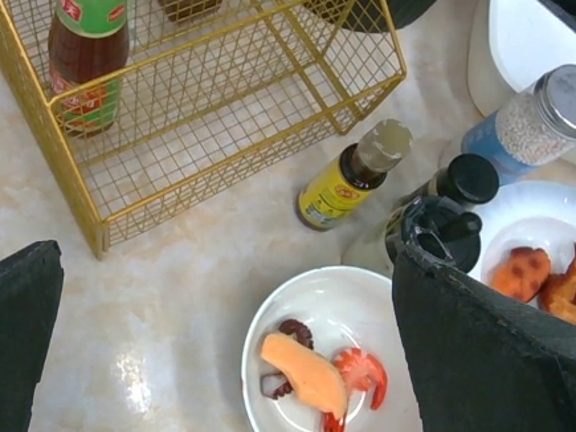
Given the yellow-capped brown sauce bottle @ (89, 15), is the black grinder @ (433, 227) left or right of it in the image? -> right
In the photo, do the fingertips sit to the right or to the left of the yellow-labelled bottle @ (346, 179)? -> left
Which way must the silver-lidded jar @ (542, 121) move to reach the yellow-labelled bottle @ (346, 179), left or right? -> left
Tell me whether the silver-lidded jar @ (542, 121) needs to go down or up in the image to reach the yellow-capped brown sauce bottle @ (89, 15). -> up
